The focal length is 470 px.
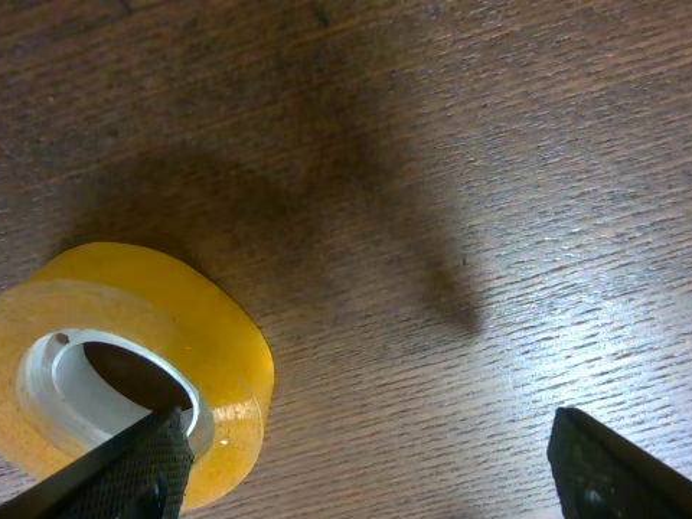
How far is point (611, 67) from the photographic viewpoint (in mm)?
88

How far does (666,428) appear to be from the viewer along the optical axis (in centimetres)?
12.4

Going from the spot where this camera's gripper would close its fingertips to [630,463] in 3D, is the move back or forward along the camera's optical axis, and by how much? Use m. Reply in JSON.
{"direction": "back", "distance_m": 0.028}

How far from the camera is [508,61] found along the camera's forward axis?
0.09 meters

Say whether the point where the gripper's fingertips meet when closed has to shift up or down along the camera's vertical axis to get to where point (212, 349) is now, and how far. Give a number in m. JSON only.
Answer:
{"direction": "up", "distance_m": 0.018}

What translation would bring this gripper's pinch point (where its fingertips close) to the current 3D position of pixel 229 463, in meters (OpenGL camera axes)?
(-0.029, -0.007, -0.003)

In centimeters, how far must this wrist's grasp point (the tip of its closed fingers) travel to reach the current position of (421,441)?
3.4

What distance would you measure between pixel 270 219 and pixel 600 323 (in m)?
0.08

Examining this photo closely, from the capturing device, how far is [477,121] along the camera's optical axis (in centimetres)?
9.2

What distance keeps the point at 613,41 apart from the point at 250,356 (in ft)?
0.31

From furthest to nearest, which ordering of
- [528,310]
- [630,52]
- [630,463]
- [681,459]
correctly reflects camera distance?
[681,459], [528,310], [630,52], [630,463]

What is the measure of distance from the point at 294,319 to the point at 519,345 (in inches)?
2.15

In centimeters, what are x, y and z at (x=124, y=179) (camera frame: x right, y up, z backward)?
(-4.3, 1.6, -9.4)

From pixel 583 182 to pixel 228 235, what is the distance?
0.08 meters

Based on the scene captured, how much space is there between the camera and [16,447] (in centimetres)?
9.5

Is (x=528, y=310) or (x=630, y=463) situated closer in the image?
(x=630, y=463)

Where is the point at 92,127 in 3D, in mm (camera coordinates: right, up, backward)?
(-48, 25, -90)

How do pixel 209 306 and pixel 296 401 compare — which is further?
pixel 296 401

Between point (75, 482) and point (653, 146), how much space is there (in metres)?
0.12

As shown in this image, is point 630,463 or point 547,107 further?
point 547,107

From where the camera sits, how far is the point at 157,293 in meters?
0.09

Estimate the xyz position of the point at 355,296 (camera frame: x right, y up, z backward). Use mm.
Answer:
(2, -8, -106)

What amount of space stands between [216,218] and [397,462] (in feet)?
0.26

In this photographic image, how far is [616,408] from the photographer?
0.12 m

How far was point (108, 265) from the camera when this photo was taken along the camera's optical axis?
0.287 ft

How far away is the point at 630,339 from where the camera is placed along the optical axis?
11.3 cm

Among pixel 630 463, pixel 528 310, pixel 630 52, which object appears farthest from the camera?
pixel 528 310
